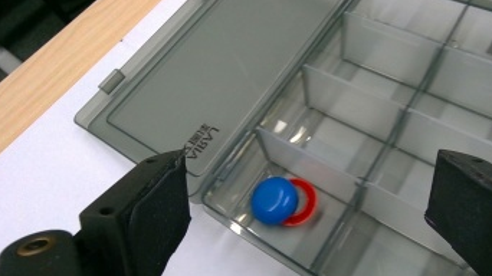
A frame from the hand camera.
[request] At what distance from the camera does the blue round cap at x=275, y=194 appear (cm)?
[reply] 17.6 centimeters
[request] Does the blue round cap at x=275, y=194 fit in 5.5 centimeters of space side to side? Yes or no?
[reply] yes
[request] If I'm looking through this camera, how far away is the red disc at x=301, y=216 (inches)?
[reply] 7.1 inches
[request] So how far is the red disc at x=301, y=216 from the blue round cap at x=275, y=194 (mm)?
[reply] 20 millimeters
